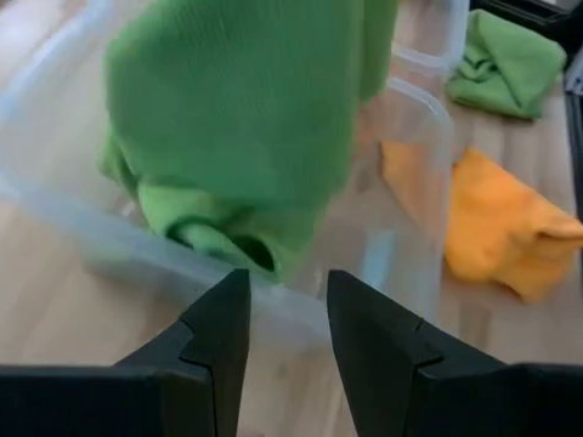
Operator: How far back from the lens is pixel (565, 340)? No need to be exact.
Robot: 39 centimeters
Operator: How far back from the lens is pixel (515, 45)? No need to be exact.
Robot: 53 centimeters
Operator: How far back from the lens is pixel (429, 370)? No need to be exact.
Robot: 6 centimeters
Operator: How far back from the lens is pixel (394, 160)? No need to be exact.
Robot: 44 centimeters
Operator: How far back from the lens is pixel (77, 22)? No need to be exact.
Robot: 24 centimeters
